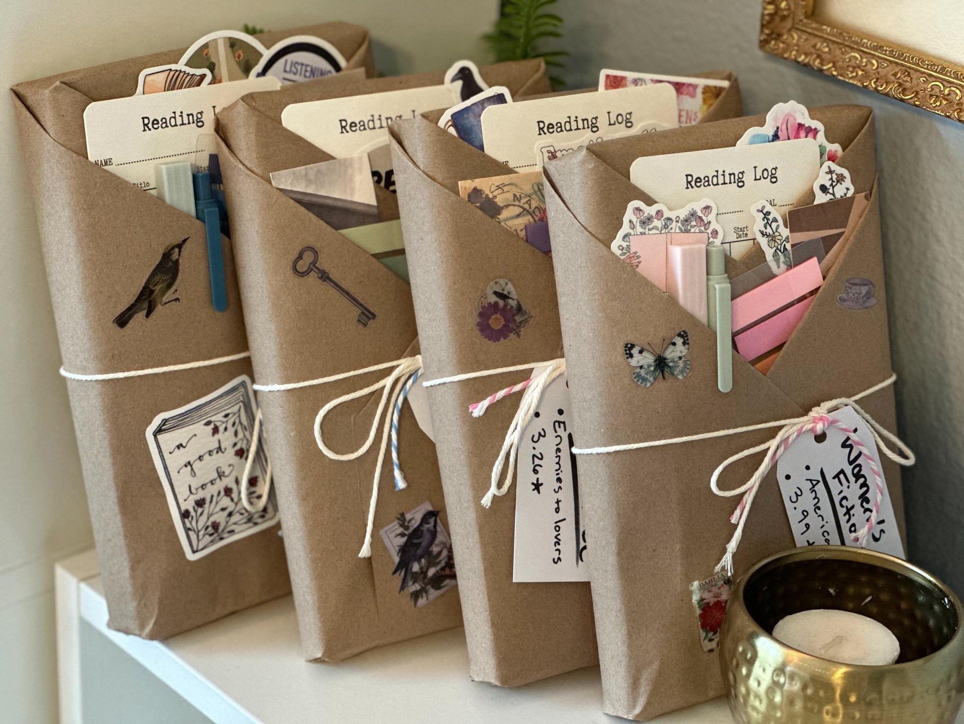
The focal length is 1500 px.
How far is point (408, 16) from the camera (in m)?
0.649
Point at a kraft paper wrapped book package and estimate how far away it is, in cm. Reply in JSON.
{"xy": [181, 332], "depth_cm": 55.4}
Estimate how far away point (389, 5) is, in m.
0.640
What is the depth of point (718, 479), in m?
0.506
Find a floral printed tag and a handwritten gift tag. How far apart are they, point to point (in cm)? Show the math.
Floral printed tag: at (210, 468), depth ≈ 57.2 cm
Handwritten gift tag: at (549, 495), depth ≈ 52.9 cm
Gap in the image plane ≈ 12.7 cm
Depth gap = 57.2 − 52.9 = 4.3 cm
Total distance = √(gap in the image plane² + depth gap²) = √(12.7² + 4.3²) = 13.4 cm
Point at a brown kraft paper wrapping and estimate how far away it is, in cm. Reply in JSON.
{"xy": [463, 439], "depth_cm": 51.8}
